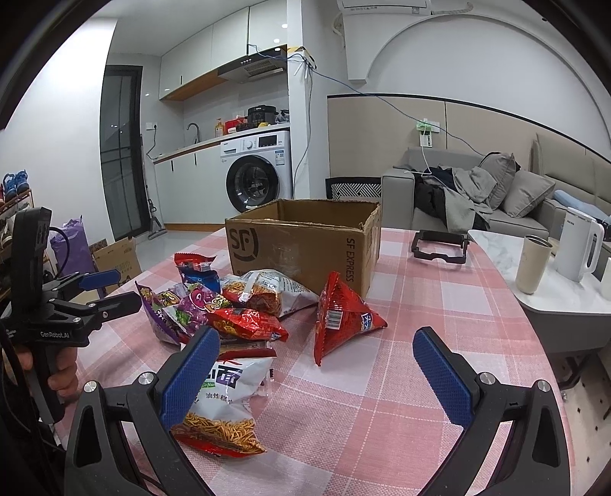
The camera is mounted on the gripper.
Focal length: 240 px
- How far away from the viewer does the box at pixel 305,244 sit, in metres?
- 0.260 metres
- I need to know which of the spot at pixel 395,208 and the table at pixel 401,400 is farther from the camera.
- The spot at pixel 395,208
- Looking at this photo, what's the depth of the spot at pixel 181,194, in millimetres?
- 2038 millimetres
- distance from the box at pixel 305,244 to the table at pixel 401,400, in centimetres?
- 18.6 centimetres
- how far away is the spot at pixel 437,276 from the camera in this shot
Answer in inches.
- 13.2 inches
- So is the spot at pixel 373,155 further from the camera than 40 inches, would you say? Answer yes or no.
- Yes
